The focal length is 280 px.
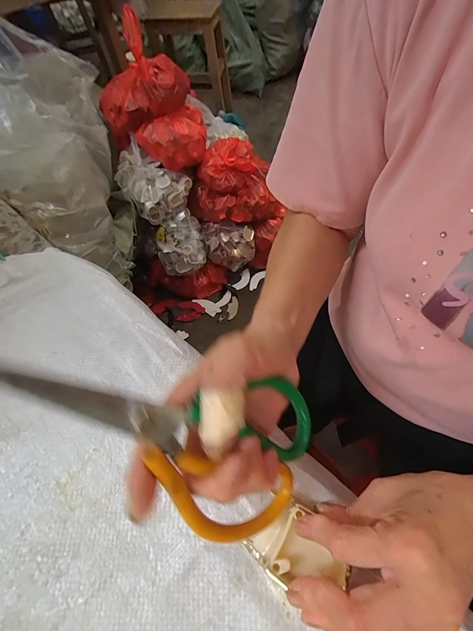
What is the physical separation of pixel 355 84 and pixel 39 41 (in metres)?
0.970

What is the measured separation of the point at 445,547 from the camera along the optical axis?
129 mm

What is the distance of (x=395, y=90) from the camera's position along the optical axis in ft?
0.545

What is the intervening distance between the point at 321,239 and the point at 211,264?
900 mm

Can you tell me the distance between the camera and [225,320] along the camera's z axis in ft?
3.635

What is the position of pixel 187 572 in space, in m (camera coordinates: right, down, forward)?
(-0.034, 0.181, 0.188)

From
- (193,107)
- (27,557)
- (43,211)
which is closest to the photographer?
(27,557)

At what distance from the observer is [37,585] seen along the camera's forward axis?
193 mm

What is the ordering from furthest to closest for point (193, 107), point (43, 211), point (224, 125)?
point (224, 125)
point (193, 107)
point (43, 211)

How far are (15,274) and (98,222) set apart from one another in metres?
0.598

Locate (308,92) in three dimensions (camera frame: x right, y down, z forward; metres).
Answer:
(0.055, -0.166, 0.219)

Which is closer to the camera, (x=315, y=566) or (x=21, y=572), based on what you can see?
(x=315, y=566)

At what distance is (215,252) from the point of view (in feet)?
3.508

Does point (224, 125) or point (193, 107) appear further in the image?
point (224, 125)

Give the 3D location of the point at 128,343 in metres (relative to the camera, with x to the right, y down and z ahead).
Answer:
(-0.105, 0.029, 0.280)

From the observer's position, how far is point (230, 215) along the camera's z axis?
1052 millimetres

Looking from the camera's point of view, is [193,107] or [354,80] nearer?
[354,80]

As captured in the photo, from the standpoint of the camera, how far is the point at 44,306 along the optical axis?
30.3cm

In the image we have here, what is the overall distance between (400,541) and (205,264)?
1039 millimetres

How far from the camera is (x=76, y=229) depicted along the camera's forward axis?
79.4 cm

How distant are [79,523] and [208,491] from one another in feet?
0.448

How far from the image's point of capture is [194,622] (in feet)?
0.577

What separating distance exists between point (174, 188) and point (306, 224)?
0.784 m
